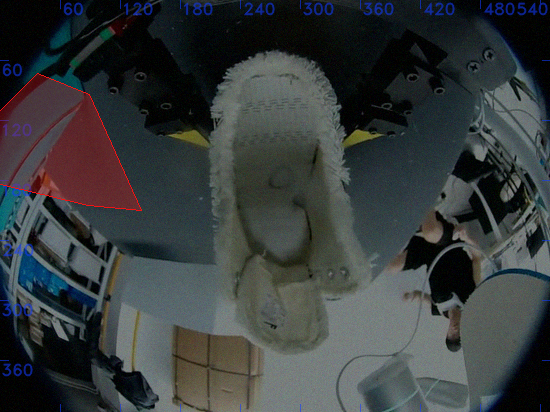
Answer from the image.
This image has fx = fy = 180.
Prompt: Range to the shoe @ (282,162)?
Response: approximately 0.134 m

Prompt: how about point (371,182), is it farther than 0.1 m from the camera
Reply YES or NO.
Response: YES

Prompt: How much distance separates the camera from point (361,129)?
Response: approximately 0.076 m

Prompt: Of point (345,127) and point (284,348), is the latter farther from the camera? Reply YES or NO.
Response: YES

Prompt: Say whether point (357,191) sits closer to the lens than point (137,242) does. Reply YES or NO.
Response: YES

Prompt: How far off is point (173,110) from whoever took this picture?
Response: approximately 0.062 m

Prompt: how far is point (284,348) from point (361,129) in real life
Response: approximately 0.154 m

